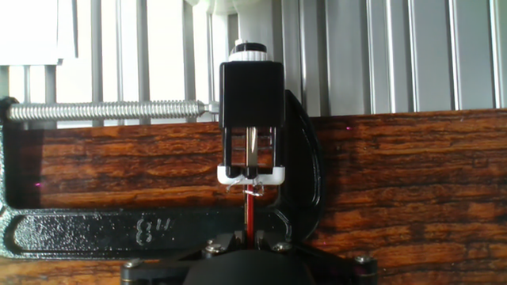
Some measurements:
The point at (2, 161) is 0.8 inches above the tabletop.
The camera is 12.5 inches above the tabletop.
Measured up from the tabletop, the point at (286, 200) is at 0.6 inches.
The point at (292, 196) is 0.6 inches above the tabletop.
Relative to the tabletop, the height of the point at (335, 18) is 0.0 inches.
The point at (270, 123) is 3.2 inches above the tabletop.
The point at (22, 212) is 0.8 inches above the tabletop.
